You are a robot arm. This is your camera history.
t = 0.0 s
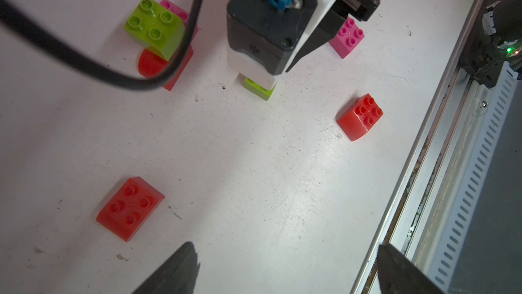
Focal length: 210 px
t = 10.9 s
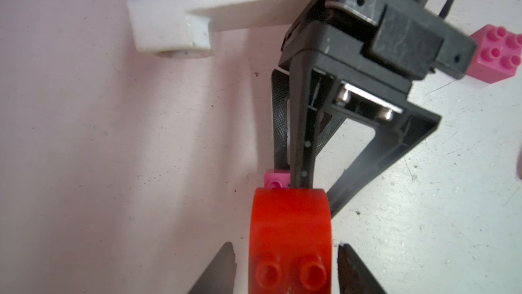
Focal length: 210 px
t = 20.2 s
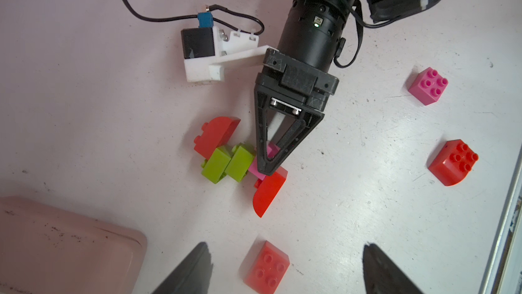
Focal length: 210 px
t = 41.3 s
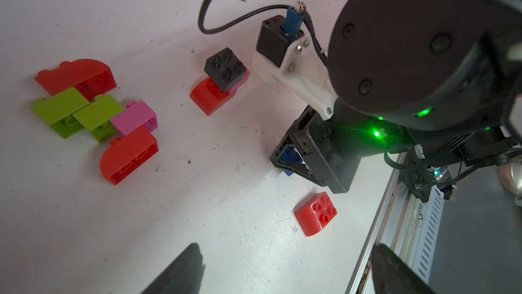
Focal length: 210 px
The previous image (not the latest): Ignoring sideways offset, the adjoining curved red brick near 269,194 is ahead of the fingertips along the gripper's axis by 116 mm.
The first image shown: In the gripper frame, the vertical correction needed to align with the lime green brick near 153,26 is 87 mm up.
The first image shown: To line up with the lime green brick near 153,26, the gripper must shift left.
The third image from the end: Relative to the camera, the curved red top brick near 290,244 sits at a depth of 73 mm.
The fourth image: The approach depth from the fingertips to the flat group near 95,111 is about 108 mm.
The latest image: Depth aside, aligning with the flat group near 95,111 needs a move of 163 mm to the left and 25 mm up.
